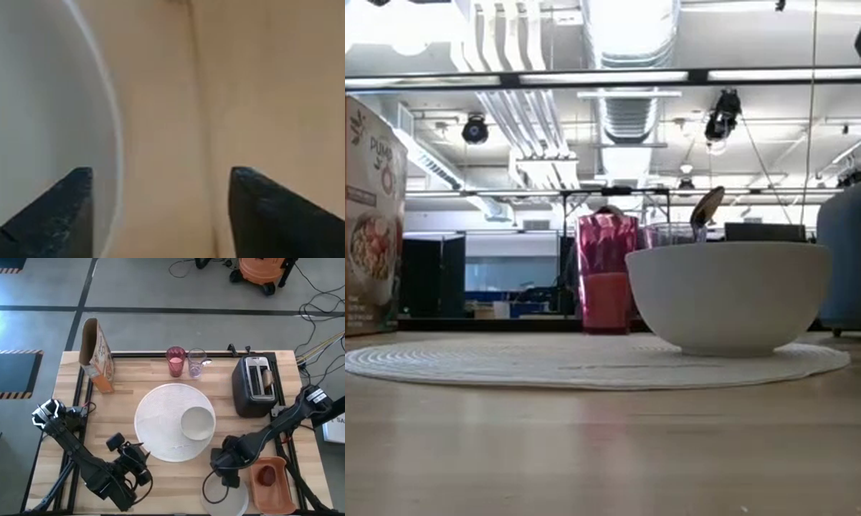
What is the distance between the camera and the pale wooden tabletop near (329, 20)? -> 15.0 cm
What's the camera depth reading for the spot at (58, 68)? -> 15.9 cm
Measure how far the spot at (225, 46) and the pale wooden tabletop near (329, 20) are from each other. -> 3.1 cm
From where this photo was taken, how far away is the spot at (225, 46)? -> 15.4 cm
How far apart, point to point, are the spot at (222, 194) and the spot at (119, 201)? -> 3.6 cm
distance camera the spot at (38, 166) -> 17.1 cm
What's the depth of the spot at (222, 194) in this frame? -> 17.2 cm
